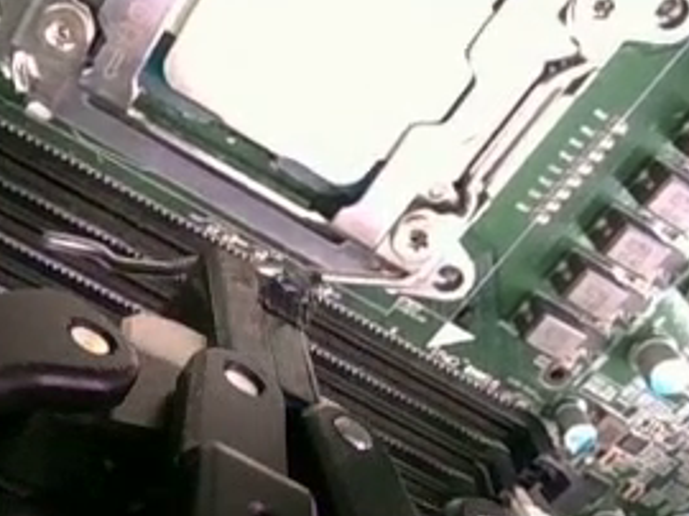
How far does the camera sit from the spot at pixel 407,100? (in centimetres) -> 17.0cm
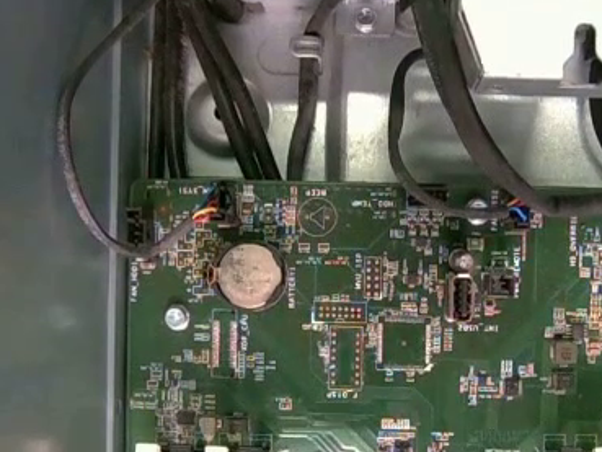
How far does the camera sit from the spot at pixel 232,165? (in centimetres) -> 22.7cm
